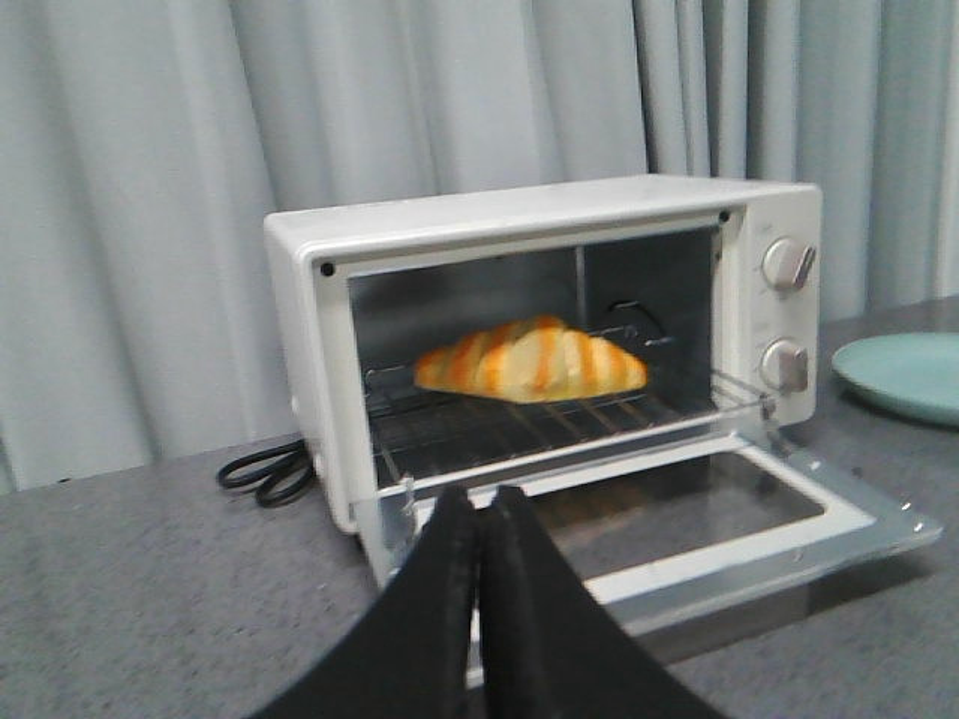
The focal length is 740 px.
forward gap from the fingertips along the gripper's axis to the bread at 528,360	13.0 inches
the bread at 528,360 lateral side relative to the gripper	right
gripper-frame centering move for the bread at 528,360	1.4 inches to the right, then 4.3 inches down
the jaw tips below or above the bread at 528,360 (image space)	below
